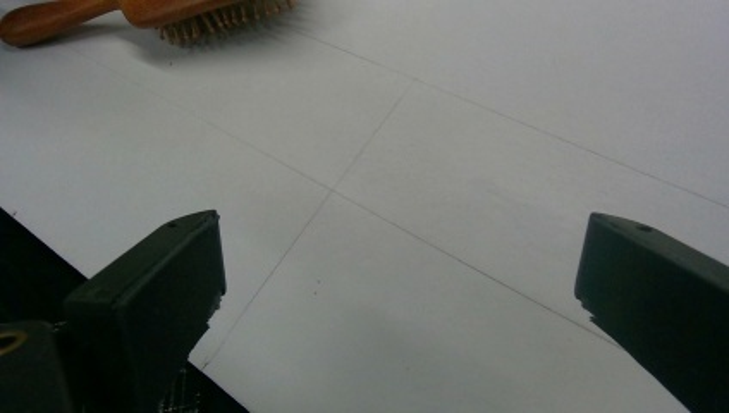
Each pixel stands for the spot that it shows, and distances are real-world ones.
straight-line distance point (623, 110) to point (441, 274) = 149 millimetres
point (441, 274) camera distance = 183 millimetres
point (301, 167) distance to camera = 215 millimetres
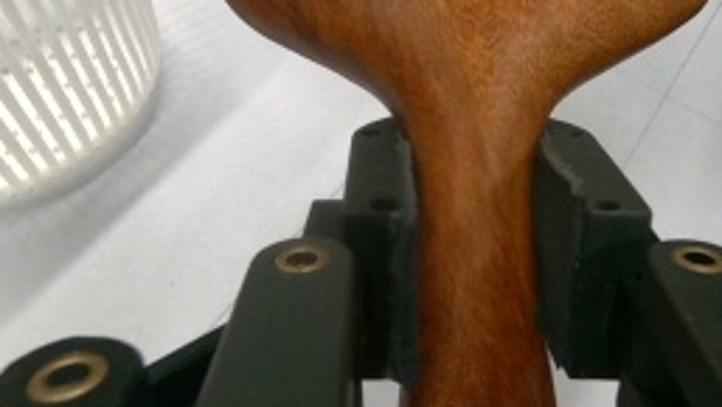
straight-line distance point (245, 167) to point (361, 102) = 59 millimetres
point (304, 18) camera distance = 90 millimetres
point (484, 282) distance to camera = 84 millimetres
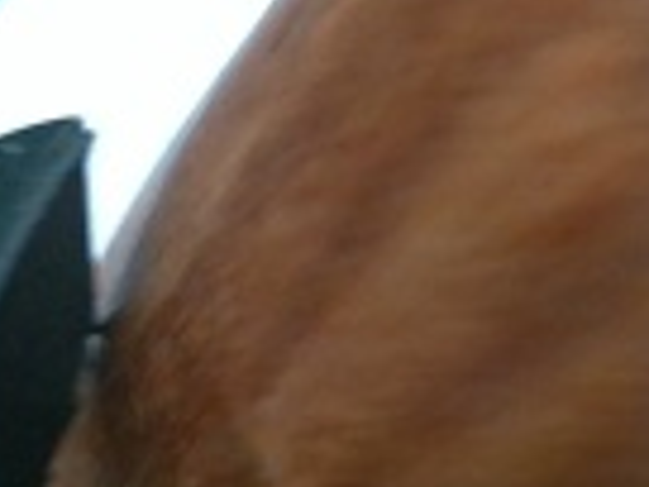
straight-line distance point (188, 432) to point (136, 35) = 358 millimetres
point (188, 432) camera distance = 102 millimetres
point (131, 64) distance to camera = 429 millimetres
